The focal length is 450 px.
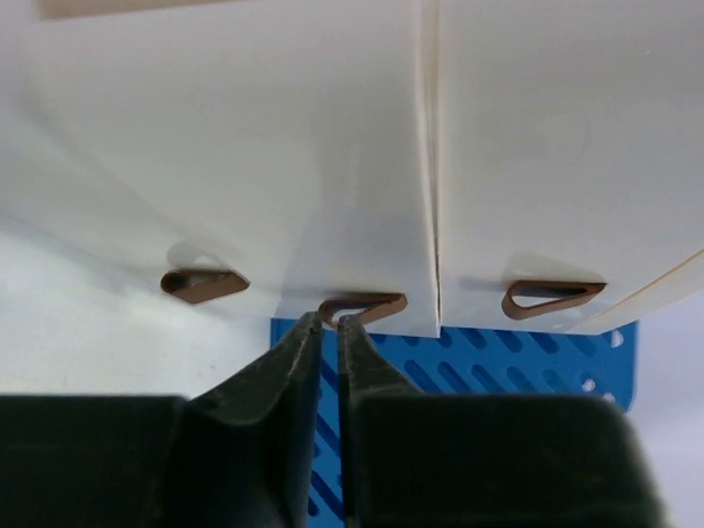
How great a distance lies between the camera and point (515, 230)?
15.4 cm

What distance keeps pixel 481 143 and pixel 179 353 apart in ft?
0.73

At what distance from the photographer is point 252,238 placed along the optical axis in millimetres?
175

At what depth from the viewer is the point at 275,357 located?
0.10m

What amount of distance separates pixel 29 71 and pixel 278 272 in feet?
0.43

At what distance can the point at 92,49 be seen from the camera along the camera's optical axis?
0.288ft

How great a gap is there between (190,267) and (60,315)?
57 millimetres

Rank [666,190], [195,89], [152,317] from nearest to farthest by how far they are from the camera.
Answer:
1. [195,89]
2. [666,190]
3. [152,317]

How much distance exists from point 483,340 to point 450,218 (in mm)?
259

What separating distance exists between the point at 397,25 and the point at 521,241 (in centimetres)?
10.5

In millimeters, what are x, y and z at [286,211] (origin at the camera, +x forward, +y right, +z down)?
(148, -22, -17)

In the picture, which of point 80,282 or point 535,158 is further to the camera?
point 80,282

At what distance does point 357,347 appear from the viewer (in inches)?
4.28

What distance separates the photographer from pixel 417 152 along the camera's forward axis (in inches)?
4.42

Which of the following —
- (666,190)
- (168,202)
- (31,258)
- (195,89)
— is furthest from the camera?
(31,258)

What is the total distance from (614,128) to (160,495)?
10.8 cm

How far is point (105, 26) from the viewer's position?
83 millimetres

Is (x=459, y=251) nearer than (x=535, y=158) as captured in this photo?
No

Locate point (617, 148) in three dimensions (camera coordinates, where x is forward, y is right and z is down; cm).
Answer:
(10.5, 6.2, -2.7)

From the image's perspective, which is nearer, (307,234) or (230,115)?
(230,115)

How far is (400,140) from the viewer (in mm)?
108

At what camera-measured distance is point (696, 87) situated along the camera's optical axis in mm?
85

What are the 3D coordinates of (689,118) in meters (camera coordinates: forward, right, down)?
(0.094, 0.070, -0.030)
